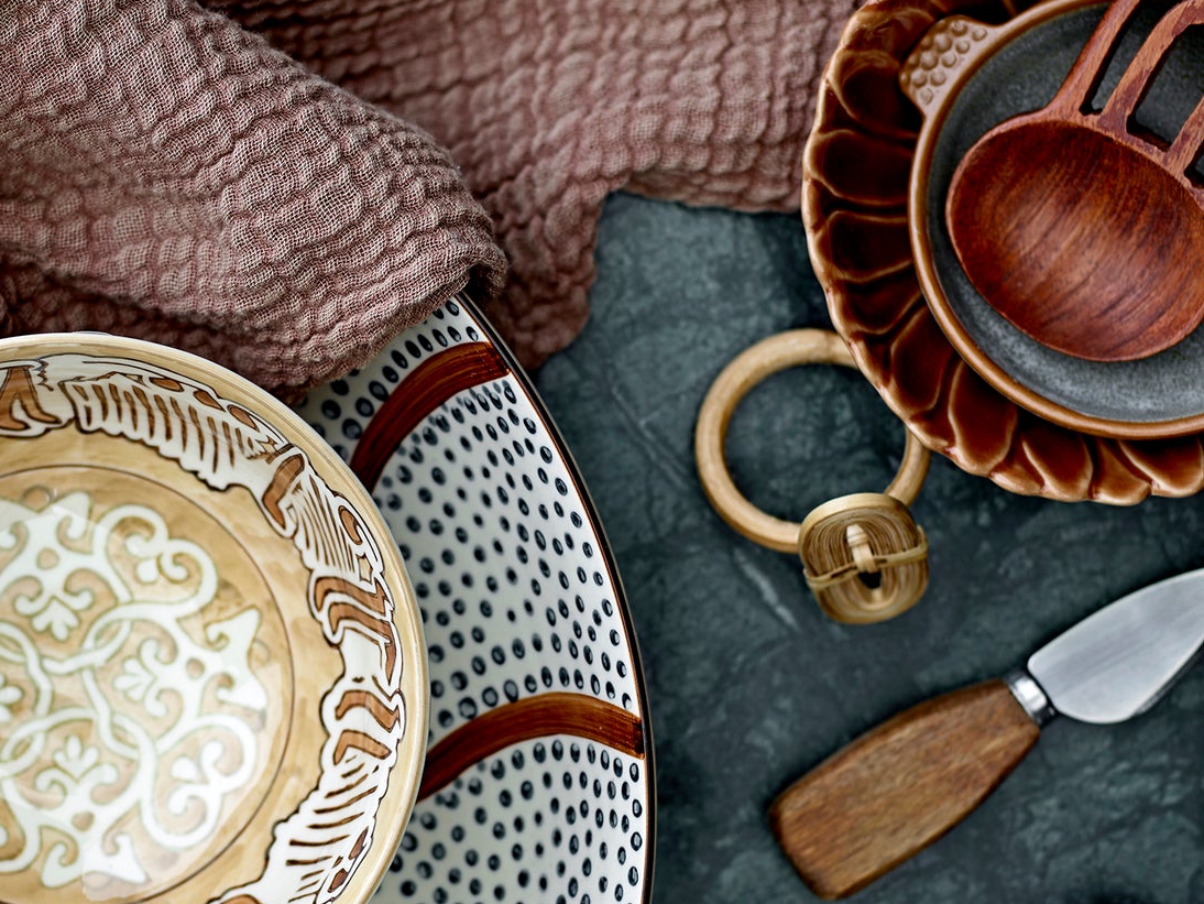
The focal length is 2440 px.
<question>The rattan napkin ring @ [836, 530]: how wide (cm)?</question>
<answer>approximately 5 cm</answer>
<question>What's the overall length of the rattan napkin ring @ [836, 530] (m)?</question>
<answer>approximately 0.08 m</answer>
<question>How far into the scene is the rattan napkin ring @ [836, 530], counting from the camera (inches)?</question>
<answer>approximately 25 in</answer>
